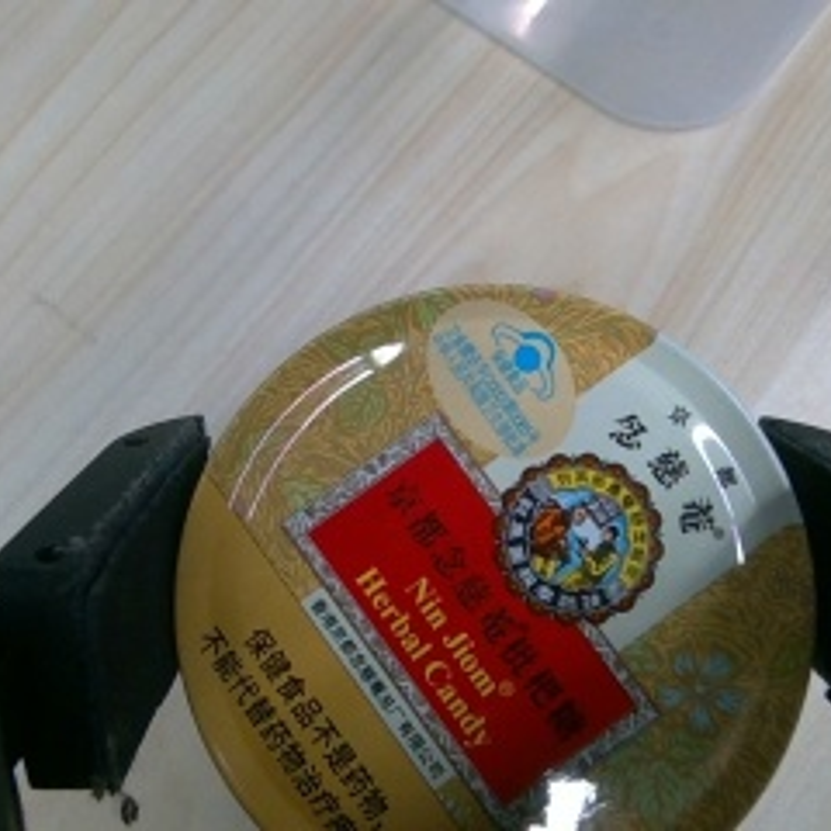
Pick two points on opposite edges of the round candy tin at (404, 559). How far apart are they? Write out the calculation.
Real size ≈ 6.4 cm
Edge pixels: (181, 559), (808, 559)
Size in pixels = 808 − 181 = 627 px
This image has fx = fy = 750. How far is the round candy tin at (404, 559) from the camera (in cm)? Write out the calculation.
Distance = focal length × real size / size in pixels = 750 × 6.4 / 627 = 7.7 cm
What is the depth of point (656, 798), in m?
0.072
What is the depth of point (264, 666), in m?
0.074
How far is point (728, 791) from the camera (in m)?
0.073
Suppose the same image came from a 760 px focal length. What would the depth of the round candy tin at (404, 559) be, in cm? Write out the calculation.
Distance = focal length × real size / size in pixels = 760 × 6.4 / 627 = 7.8 cm
